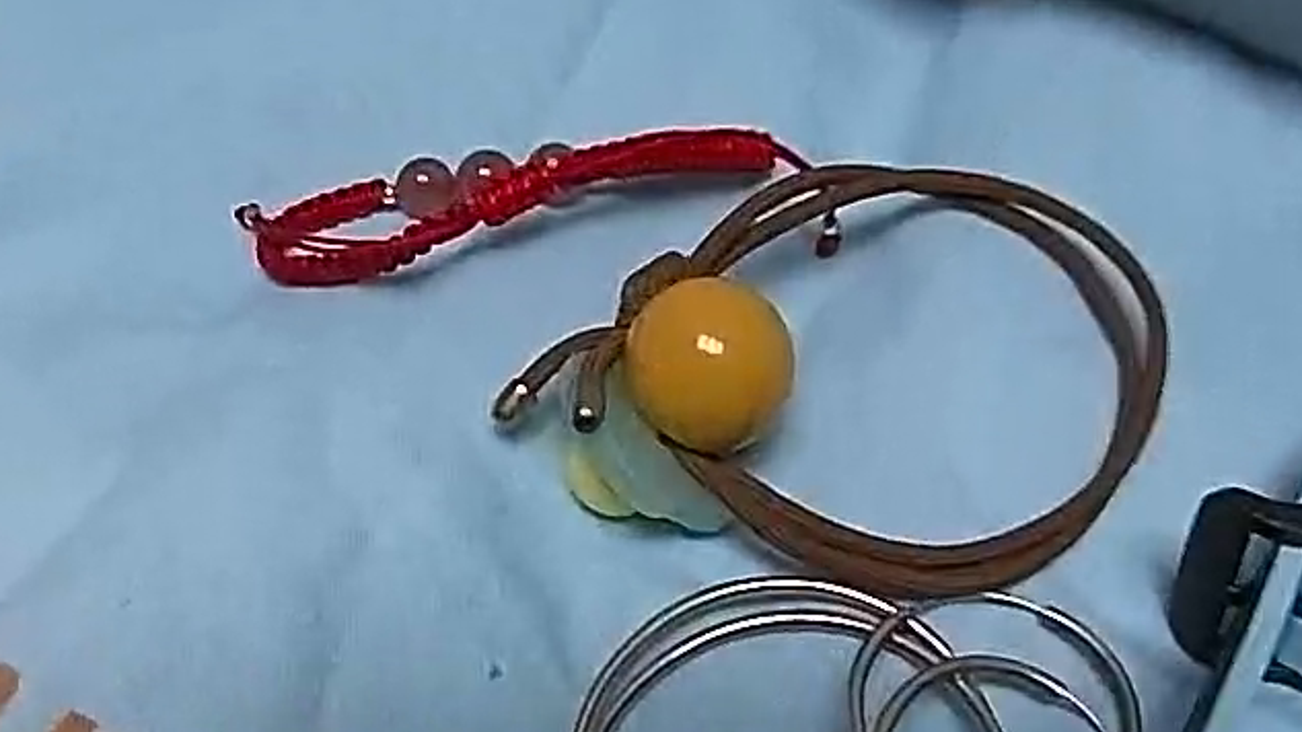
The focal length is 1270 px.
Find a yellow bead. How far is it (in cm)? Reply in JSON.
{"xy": [708, 350], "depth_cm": 12.6}
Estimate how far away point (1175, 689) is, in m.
0.11
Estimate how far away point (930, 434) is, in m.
0.13
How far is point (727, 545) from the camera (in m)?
0.13
